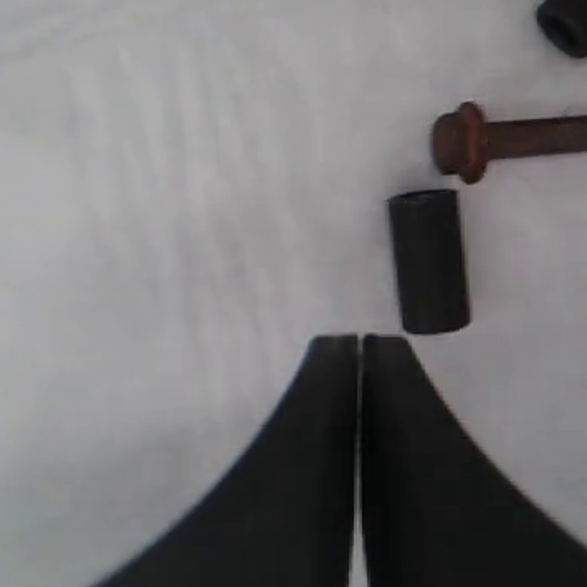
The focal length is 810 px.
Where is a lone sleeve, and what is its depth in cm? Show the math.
Location: (429, 260)
Opposite edges: (422, 190), (436, 333)
Size in pixels = √((436 - 422)² + (333 - 190)²) = 144 px
Physical size ≈ 3.4 cm
Depth = focal length · physical size / size in pixels = 810 · 3.4 / 144 = 19.1 cm
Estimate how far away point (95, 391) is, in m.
0.19
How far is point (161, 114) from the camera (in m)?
0.19
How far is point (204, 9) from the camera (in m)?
0.19
